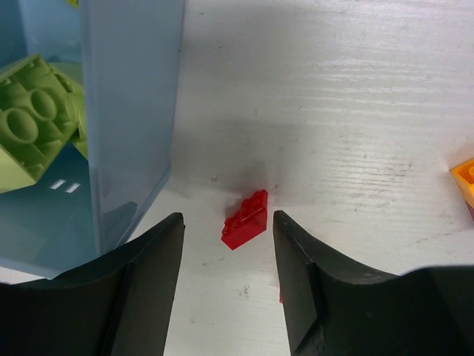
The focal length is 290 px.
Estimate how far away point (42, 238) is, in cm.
10.2
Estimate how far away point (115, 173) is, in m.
0.091
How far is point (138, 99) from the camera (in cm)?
9.6
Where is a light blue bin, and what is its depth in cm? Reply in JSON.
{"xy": [55, 228], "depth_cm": 10.7}
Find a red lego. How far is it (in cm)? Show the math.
Location: (247, 224)
Edges: (240, 209), (257, 235)
Span in the image = √((257 − 240)² + (235 − 209)²) = 31 px
Physical span ≈ 1.7 cm
Depth = focal length × physical span / span in the image = 290 × 1.7 / 31 = 15.9 cm
